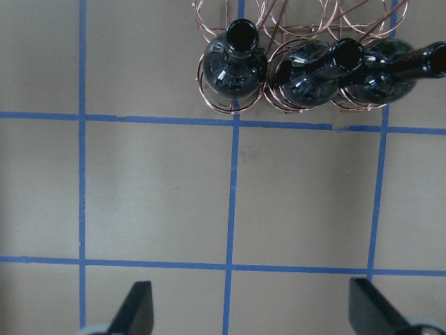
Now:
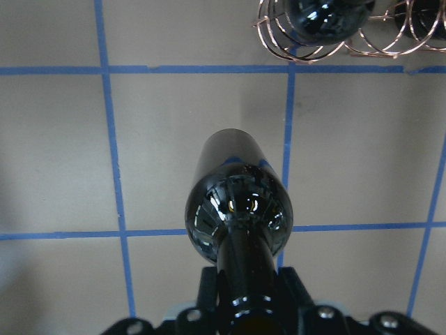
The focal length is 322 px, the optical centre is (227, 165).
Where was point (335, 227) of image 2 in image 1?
[280, 268]
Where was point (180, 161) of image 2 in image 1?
[138, 197]
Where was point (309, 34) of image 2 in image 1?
[222, 90]
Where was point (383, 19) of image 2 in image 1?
hidden
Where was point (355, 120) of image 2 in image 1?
[293, 168]
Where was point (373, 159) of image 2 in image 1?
[311, 204]
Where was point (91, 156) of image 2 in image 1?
[62, 188]
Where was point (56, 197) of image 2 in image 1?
[28, 224]
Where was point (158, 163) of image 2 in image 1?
[119, 198]
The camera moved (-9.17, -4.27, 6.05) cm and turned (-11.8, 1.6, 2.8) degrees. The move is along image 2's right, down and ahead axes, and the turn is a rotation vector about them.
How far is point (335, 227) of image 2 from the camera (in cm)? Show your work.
Match in image 1: (280, 268)
Lens distortion: small
Corrected for the turn = (280, 268) rotated by (11.8, -1.6, -2.8) degrees = (272, 196)
Shift in x = 272 - 335 = -63 px
Pixels from centre = 272 - 227 = 45 px
Depth = (focal length * move right - pixels from centre * move ahead) / shift = (322 * (-9.17) - 45 * 6.05) / (-63) = (-2952.74 - 272.25) / (-63) = -3224.99 / (-63) = 51.2 cm
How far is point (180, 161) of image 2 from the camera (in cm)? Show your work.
Match in image 1: (138, 197)
Lens distortion: small
Corrected for the turn = (138, 197) rotated by (11.8, -1.6, -2.8) degrees = (128, 135)
Shift in x = 128 - 180 = -52 px
Pixels from centre = 128 - 227 = -99 px
Depth = (focal length * move right - pixels from centre * move ahead) / shift = (322 * (-9.17) - (-99) * 6.05) / (-52) = (-2952.74 - (-598.95)) / (-52) = -2353.79 / (-52) = 45.3 cm
